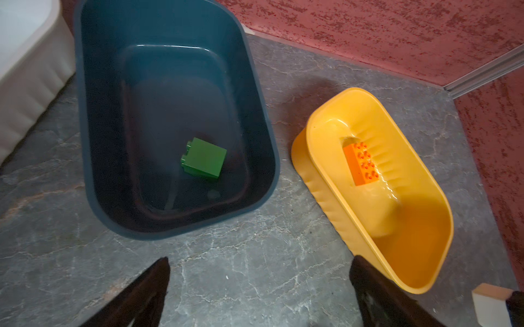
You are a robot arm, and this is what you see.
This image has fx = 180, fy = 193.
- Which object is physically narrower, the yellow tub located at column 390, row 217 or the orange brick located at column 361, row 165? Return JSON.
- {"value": "orange brick"}
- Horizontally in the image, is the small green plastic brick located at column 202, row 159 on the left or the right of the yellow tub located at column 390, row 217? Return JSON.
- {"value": "left"}
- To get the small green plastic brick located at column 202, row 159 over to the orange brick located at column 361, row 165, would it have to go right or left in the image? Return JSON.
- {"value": "right"}
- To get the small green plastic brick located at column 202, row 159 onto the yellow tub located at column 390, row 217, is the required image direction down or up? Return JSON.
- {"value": "down"}
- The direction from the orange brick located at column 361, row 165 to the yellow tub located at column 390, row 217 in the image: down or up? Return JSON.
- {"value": "down"}
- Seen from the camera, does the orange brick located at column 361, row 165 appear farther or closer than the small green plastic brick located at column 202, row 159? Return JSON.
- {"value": "farther"}
